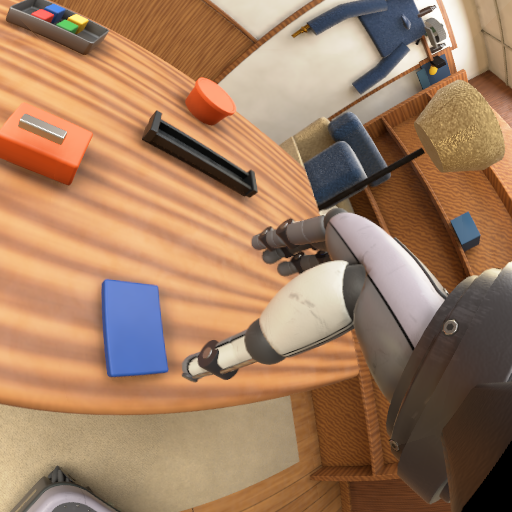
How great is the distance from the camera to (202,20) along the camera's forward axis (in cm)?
121.1

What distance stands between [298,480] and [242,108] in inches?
106.10

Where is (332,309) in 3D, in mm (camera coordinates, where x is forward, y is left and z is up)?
(76, -23, -16)

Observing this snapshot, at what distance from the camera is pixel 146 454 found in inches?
30.29

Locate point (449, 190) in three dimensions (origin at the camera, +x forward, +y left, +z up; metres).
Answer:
(1.406, -1.300, 0.440)

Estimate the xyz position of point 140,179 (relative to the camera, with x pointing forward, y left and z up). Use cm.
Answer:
(31.2, 15.0, 10.0)

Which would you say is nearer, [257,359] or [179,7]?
[257,359]

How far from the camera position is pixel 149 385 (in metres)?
0.217

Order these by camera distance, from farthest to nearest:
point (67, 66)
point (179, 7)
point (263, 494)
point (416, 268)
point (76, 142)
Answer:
point (179, 7) > point (263, 494) > point (67, 66) > point (76, 142) > point (416, 268)

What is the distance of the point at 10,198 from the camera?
170 mm

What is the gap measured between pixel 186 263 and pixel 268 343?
0.247 m

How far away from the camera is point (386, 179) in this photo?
1.679 meters

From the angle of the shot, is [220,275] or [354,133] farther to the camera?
[354,133]

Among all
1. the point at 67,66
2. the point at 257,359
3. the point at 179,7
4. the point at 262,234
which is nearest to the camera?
the point at 257,359

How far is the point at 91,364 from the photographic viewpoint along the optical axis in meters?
0.184

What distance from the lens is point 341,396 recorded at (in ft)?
5.110

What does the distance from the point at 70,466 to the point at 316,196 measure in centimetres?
160.4

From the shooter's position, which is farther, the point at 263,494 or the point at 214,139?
the point at 263,494

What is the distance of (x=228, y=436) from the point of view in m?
1.082

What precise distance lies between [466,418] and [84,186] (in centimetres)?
32.5

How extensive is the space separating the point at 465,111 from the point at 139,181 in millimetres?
1030

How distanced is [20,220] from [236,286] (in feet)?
0.933

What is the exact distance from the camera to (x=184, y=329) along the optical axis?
27.7 cm
